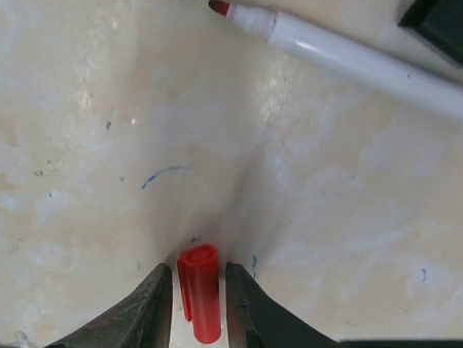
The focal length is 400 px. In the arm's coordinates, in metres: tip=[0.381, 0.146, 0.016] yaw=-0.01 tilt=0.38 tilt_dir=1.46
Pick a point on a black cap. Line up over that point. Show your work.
Black cap: at (443, 15)
Where the gripper would land: (199, 267)
Error right in the image ≈ 0.060 m
Error up in the image ≈ 0.085 m
Image right, in the arm's axes = (cos(yaw), sin(yaw)) = (cos(-0.01), sin(-0.01)) = (1.000, -0.010)
Image up, in the arm's axes = (-sin(yaw), cos(yaw)) = (0.010, 1.000)
Move = error right × image right + error up × image up = 0.060 × (1.000, -0.010) + 0.085 × (0.010, 1.000) = (0.061, 0.084) m
Goal = tip + move = (0.381, 0.146) + (0.061, 0.084) = (0.442, 0.230) m
Length of the move = √(0.061² + 0.084²) = 0.104 m
Lined up to begin with (within 0.02 m)? 0.104 ≥ 0.02, so no
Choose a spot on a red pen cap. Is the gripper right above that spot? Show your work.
Red pen cap: at (197, 263)
Where the gripper would land: (199, 267)
Error right in the image ≈ -0.001 m
Error up in the image ≈ 0.007 m
Image right, in the arm's axes = (cos(yaw), sin(yaw)) = (cos(-0.01), sin(-0.01)) = (1.000, -0.010)
Image up, in the arm's axes = (-sin(yaw), cos(yaw)) = (0.010, 1.000)
Move = error right × image right + error up × image up = -0.001 × (1.000, -0.010) + 0.007 × (0.010, 1.000) = (-0.001, 0.007) m
Goal = tip + move = (0.381, 0.146) + (-0.001, 0.007) = (0.380, 0.153) m
Length of the move = √((-0.001)² + 0.007²) = 0.007 m
Lined up (within 0.02 m)? 0.007 < 0.02, so yes
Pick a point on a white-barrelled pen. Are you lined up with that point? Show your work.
White-barrelled pen: at (284, 31)
Where the gripper would land: (199, 267)
Error right in the image ≈ 0.021 m
Error up in the image ≈ 0.080 m
Image right, in the arm's axes = (cos(yaw), sin(yaw)) = (cos(-0.01), sin(-0.01)) = (1.000, -0.010)
Image up, in the arm's axes = (-sin(yaw), cos(yaw)) = (0.010, 1.000)
Move = error right × image right + error up × image up = 0.021 × (1.000, -0.010) + 0.080 × (0.010, 1.000) = (0.022, 0.080) m
Goal = tip + move = (0.381, 0.146) + (0.022, 0.080) = (0.403, 0.226) m
Length of the move = √(0.022² + 0.080²) = 0.083 m
Lined up (within 0.02 m)? 0.083 ≥ 0.02, so no
